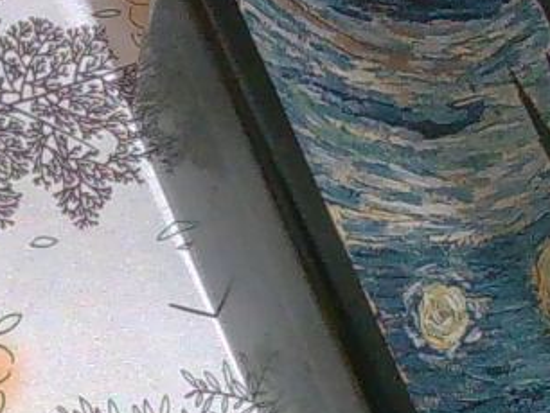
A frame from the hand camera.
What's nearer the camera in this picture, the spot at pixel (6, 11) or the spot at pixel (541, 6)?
spot at pixel (541, 6)
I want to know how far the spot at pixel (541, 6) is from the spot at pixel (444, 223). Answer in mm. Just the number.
41
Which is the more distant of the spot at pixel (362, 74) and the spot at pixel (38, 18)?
spot at pixel (38, 18)
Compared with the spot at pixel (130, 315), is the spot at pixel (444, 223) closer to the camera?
Yes.
